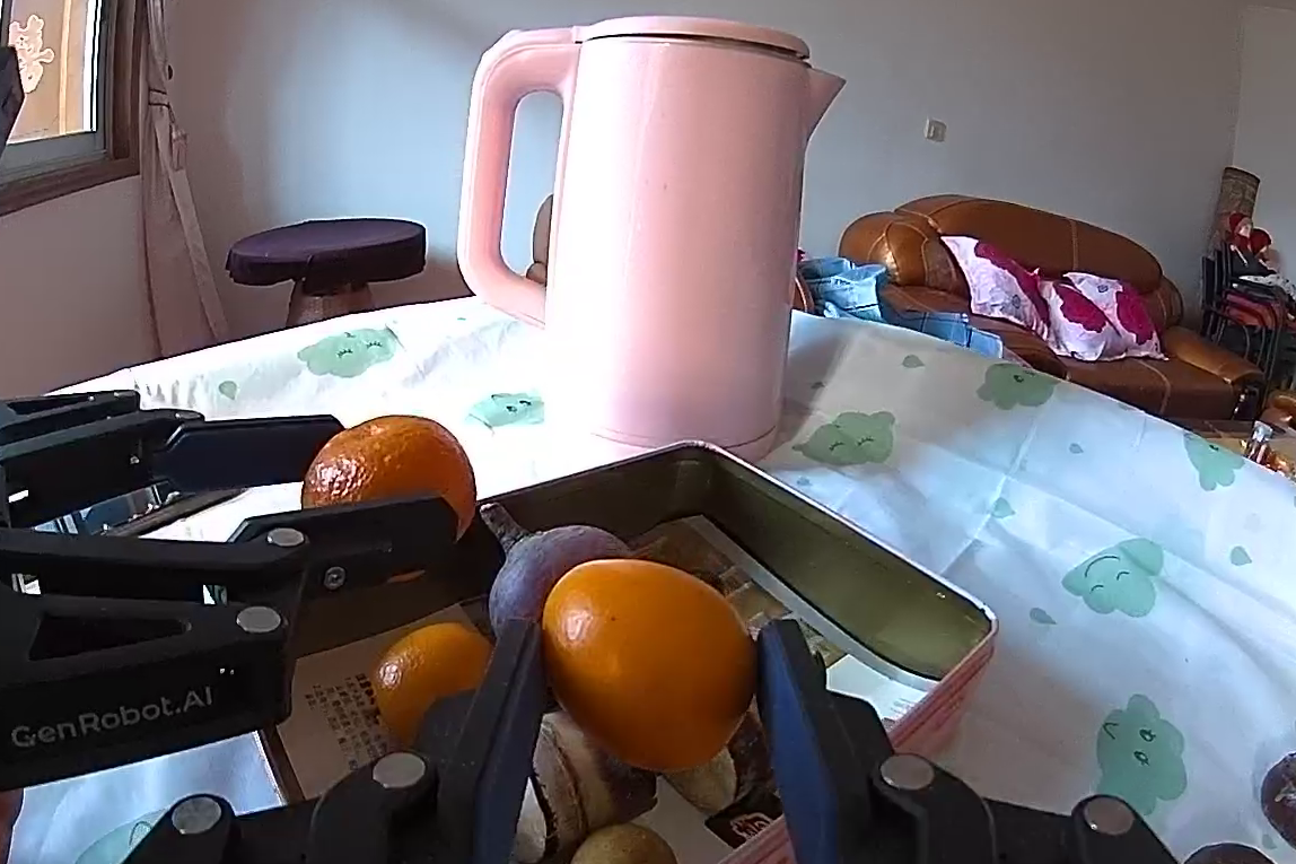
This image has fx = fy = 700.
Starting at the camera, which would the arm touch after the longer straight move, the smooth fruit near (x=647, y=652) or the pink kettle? the pink kettle
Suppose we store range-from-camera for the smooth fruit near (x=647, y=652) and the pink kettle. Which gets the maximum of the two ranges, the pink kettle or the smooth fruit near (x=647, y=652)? the pink kettle
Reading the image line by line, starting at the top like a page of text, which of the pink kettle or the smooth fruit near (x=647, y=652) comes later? the smooth fruit
